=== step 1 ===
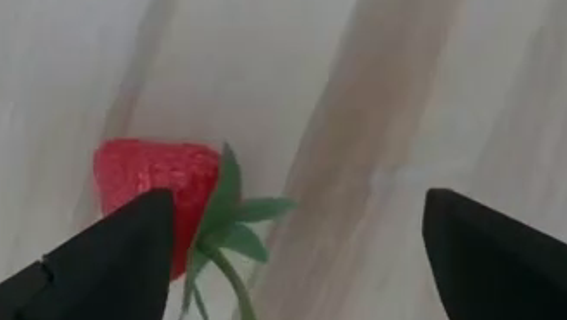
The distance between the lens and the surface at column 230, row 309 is 14.8 centimeters.
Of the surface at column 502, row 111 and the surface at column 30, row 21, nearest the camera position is the surface at column 30, row 21.
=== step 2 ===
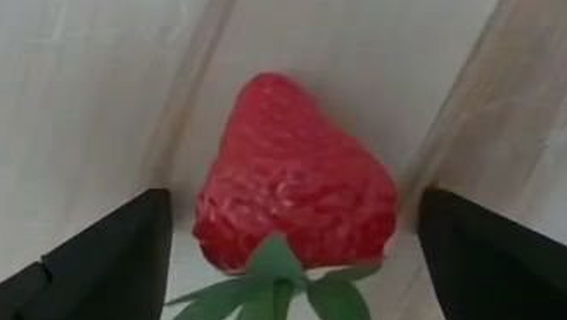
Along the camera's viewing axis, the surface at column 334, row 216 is 8.9 centimeters out.
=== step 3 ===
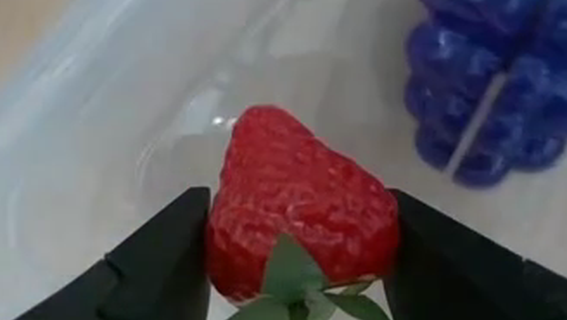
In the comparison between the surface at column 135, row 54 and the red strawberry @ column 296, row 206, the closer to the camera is the red strawberry @ column 296, row 206.
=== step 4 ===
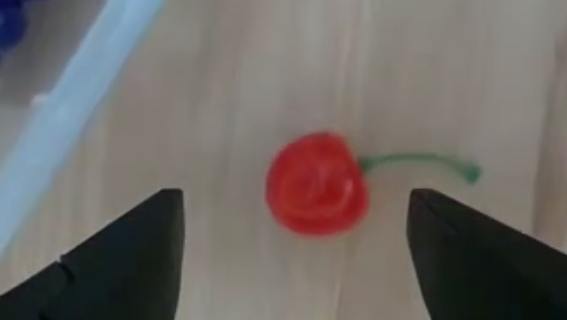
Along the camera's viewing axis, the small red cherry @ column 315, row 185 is 13.5 centimeters out.
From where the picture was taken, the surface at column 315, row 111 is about 15.2 centimeters away.
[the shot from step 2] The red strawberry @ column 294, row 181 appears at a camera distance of 8.7 centimeters.
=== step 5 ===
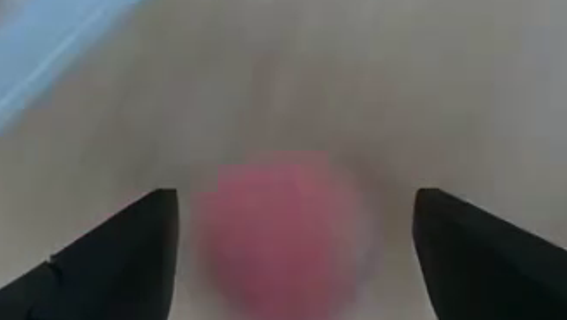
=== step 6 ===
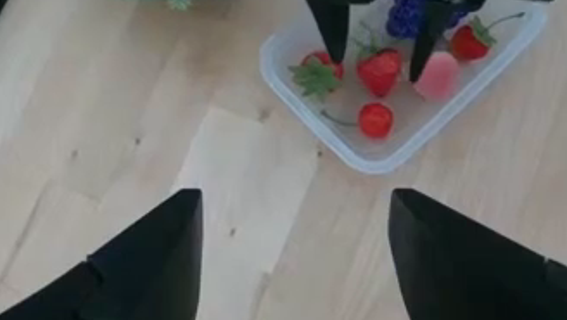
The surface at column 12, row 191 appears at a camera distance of 42.5 centimeters.
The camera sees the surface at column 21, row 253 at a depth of 41.4 centimeters.
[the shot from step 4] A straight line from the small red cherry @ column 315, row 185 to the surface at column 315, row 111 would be 2.6 centimeters long.
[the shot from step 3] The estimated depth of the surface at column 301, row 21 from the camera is 14.1 centimeters.
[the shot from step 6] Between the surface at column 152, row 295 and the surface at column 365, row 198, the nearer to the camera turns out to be the surface at column 152, row 295.
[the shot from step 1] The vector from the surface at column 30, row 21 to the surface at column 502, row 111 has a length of 11.9 centimeters.
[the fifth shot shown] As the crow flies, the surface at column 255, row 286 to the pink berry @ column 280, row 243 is 1.1 centimeters.
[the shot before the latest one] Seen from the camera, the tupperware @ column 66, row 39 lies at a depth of 11.5 centimeters.
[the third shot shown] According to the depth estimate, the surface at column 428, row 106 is 12.0 centimeters from the camera.
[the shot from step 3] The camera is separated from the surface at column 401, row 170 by 14.7 centimeters.
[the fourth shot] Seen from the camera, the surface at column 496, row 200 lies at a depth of 15.2 centimeters.
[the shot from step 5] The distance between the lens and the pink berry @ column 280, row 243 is 12.3 centimeters.
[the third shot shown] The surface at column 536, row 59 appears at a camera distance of 10.4 centimeters.
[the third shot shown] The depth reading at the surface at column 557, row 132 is 11.1 centimeters.
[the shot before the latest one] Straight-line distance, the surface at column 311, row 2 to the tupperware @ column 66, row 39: 5.3 centimeters.
